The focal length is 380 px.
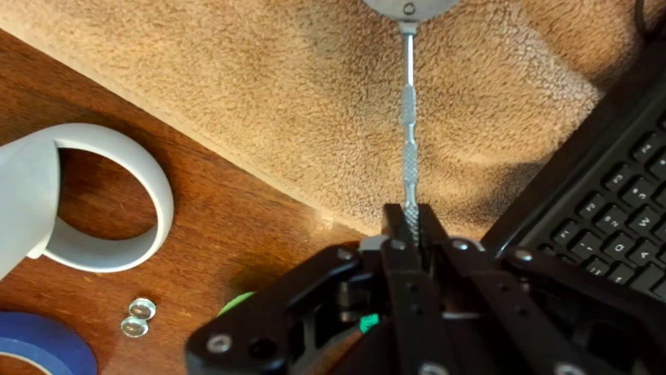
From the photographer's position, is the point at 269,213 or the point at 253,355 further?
the point at 269,213

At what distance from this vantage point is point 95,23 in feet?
0.639

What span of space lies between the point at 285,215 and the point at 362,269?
0.142 meters

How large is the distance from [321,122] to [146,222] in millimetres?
136

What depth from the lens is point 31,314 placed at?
0.285m

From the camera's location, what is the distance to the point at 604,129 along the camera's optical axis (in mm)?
197

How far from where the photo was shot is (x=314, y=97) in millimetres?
215

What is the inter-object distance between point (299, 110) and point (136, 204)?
0.126 m

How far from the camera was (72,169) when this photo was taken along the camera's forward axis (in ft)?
0.774

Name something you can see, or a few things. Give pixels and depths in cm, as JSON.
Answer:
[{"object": "metal spatula", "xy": [410, 109], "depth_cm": 17.2}]

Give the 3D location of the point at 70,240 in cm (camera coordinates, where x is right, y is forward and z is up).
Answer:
(-17.1, 24.6, -3.3)

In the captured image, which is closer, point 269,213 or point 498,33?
point 498,33

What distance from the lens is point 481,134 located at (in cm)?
22.0

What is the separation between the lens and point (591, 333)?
0.102 metres

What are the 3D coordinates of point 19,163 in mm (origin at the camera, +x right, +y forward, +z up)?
(-152, 183, 12)

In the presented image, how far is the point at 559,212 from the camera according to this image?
20.5 centimetres

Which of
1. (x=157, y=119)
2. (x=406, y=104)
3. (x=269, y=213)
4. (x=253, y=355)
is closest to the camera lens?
(x=253, y=355)

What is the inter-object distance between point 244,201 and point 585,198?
19.8 centimetres
